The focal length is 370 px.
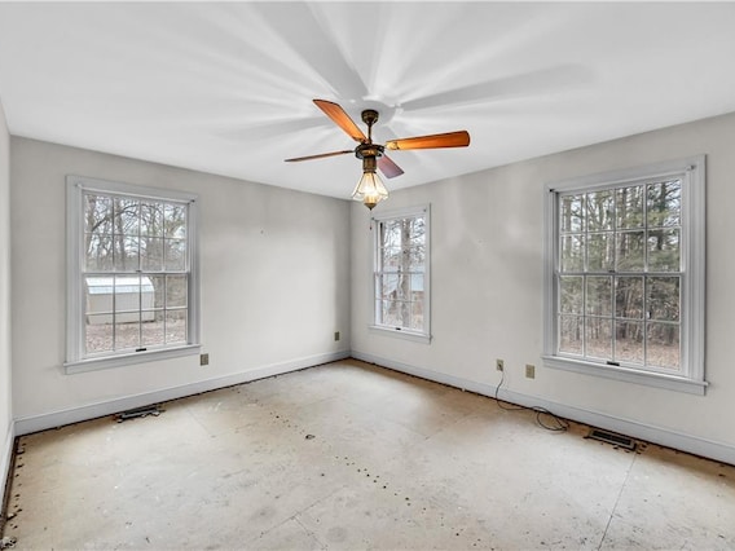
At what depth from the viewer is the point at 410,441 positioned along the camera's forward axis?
291 centimetres

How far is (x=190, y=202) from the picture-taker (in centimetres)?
398

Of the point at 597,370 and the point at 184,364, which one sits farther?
the point at 184,364

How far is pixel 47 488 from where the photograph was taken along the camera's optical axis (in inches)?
91.2

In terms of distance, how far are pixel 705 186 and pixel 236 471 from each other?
3.86 metres

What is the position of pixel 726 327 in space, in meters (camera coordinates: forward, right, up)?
(2.55, 2.53, -0.37)

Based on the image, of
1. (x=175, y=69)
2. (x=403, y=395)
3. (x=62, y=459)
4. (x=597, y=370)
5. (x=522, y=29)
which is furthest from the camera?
(x=403, y=395)

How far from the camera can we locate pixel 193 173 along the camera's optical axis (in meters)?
3.99

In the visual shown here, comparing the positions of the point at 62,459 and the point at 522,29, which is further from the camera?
the point at 62,459

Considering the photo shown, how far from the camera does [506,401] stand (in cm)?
372

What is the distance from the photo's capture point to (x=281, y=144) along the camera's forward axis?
3.19m

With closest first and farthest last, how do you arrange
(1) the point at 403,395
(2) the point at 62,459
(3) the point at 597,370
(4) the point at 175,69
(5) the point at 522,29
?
(5) the point at 522,29
(4) the point at 175,69
(2) the point at 62,459
(3) the point at 597,370
(1) the point at 403,395

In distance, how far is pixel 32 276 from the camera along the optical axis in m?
3.09

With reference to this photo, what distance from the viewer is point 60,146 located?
10.5 feet

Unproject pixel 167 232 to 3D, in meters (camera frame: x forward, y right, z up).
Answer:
(3.88, -2.08, 0.45)

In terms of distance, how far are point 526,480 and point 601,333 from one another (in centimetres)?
156

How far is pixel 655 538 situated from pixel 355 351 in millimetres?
3966

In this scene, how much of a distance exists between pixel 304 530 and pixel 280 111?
8.43 ft

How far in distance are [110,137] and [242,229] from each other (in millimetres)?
1571

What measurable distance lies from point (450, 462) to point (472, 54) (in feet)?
8.39

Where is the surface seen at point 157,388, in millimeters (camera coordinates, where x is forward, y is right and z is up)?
(3753, -2117, -1141)

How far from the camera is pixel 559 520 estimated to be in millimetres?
1995

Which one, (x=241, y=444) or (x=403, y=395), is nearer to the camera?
(x=241, y=444)
